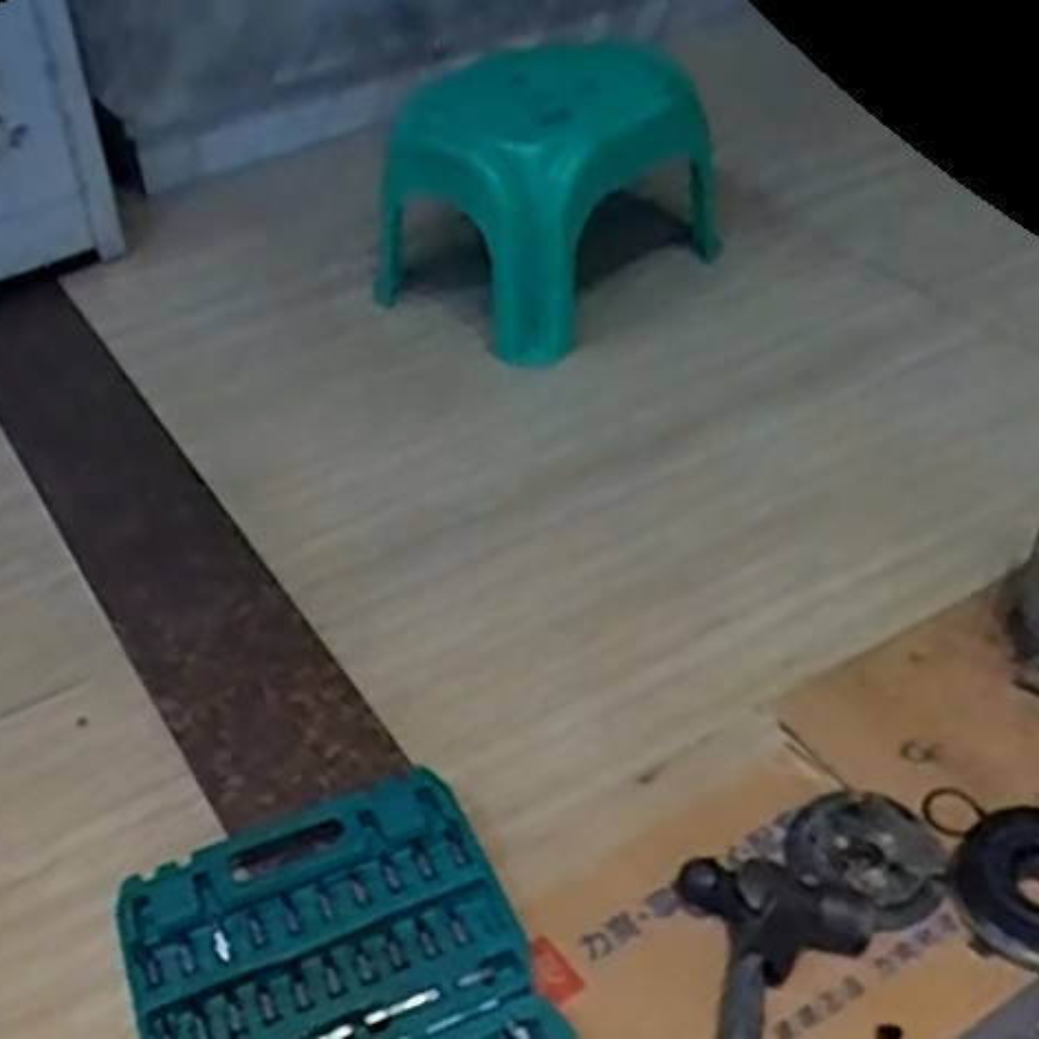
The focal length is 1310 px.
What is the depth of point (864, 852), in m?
0.90
